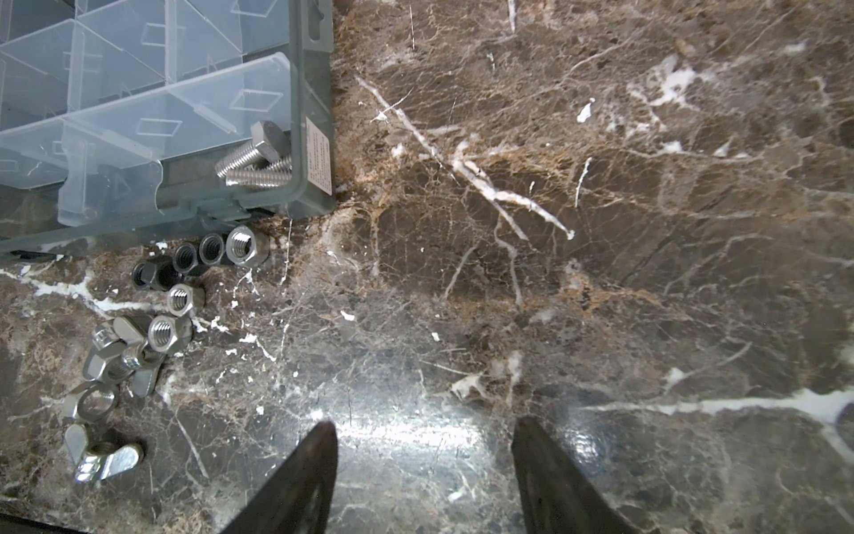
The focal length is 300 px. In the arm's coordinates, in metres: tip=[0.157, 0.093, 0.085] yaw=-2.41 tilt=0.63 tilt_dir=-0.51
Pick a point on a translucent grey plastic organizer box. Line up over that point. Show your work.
Translucent grey plastic organizer box: pixel (108, 130)
Spot straight below the gripper: (456, 376)
Gap right in the picture ≈ -0.213 m
Gap up in the picture ≈ 0.143 m
Picture right, in the arm's axes = (cos(yaw), sin(yaw)) = (cos(-2.41), sin(-2.41)) = (-0.744, -0.668)
Picture up, in the arm's axes = (-sin(yaw), cos(yaw)) = (0.668, -0.744)
Move = gap right × picture right + gap up × picture up = -0.213 × (-0.744, -0.668) + 0.143 × (0.668, -0.744) = (0.254, 0.036) m
Goal = tip + move = (0.157, 0.093) + (0.254, 0.036) = (0.411, 0.129) m
Length of the move = √(0.254² + 0.036²) = 0.257 m
Lined up already (within 0.02 m)? 0.257 ≥ 0.02, so no
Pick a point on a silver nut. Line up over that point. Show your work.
Silver nut: pixel (185, 301)
Spot straight below the gripper: (456, 376)
Gap right in the picture ≈ -0.195 m
Gap up in the picture ≈ 0.042 m
Picture right, in the arm's axes = (cos(yaw), sin(yaw)) = (cos(-2.41), sin(-2.41)) = (-0.744, -0.668)
Picture up, in the arm's axes = (-sin(yaw), cos(yaw)) = (0.668, -0.744)
Move = gap right × picture right + gap up × picture up = -0.195 × (-0.744, -0.668) + 0.042 × (0.668, -0.744) = (0.173, 0.099) m
Goal = tip + move = (0.157, 0.093) + (0.173, 0.099) = (0.330, 0.192) m
Length of the move = √(0.173² + 0.099²) = 0.199 m
Lined up already (within 0.02 m)? 0.199 ≥ 0.02, so no
